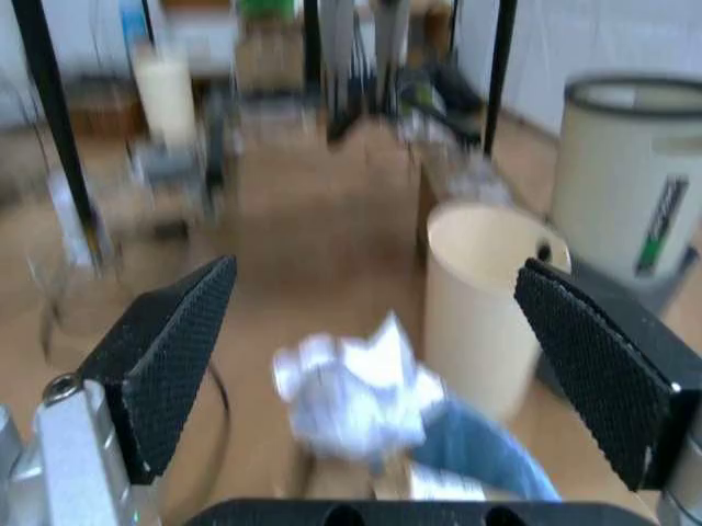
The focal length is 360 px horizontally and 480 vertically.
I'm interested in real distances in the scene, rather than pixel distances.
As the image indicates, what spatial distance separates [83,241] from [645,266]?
1.252m

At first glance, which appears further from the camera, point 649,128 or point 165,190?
point 165,190

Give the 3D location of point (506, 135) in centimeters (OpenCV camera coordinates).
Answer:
(79.0, -47.7, 175.5)

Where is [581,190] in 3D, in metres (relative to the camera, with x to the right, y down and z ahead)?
(0.371, -0.087, 0.556)

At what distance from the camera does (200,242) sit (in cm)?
111.0

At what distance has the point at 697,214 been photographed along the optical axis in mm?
482

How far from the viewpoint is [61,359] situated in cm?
76.8

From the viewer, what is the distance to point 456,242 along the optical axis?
2.107 feet

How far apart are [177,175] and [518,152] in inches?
55.96

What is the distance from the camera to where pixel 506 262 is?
663 mm

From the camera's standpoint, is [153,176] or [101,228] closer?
[101,228]

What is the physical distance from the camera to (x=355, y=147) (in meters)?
1.694

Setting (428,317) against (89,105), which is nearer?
(428,317)

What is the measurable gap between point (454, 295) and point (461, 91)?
1051mm

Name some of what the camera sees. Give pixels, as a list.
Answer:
- crumpled paper (355, 392)

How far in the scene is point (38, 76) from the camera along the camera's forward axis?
2.452 feet

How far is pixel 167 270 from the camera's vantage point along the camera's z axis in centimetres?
100.8

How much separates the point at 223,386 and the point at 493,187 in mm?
672
